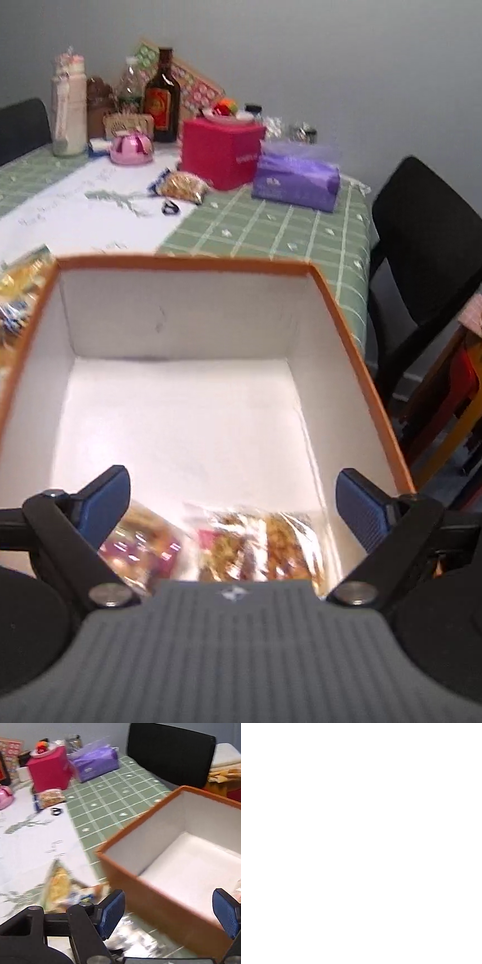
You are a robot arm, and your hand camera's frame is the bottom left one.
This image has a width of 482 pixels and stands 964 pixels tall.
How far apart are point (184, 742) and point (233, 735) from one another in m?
0.816

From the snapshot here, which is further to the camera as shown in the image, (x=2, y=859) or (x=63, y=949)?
(x=2, y=859)

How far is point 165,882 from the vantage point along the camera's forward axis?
1.293 ft

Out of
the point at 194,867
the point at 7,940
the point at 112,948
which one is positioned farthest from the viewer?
the point at 194,867

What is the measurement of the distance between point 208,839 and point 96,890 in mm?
236

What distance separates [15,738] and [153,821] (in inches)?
30.65

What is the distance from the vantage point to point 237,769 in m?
0.875

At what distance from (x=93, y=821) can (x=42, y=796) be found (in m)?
0.210

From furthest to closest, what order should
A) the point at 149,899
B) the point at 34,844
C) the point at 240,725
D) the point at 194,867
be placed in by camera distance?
the point at 240,725, the point at 34,844, the point at 194,867, the point at 149,899

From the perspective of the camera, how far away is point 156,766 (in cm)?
78.1

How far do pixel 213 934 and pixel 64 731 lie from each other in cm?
94.5

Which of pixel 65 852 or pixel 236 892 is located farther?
pixel 65 852

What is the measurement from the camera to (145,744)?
2.608 feet

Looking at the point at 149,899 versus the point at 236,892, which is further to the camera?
the point at 236,892

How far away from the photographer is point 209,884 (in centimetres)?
37.0

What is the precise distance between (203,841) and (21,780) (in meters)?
0.758

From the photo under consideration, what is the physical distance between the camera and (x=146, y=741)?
789 mm

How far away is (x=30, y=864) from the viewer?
0.499 meters

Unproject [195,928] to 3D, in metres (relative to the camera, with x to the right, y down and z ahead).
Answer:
(0.080, 0.096, 0.241)

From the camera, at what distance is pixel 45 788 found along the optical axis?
72.5cm

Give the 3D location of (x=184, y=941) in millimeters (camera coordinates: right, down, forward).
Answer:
(80, 131, 286)

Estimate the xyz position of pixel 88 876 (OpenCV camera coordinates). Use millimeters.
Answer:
(-62, 62, 442)

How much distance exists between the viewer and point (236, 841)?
0.386 meters
